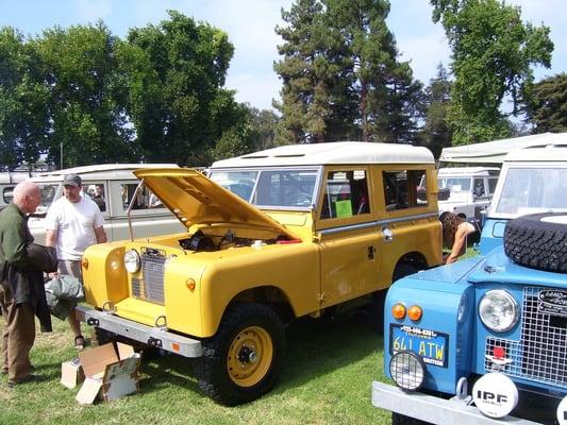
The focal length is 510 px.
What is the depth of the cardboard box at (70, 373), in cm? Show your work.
Edge pixels: (72, 358), (72, 389)
Physical span ~ 27.7 cm
Span in pixels = 389 - 358 = 31 px
Depth = focal length * physical span / span in pixels = 510 * 27.7 / 31 = 455.7 cm
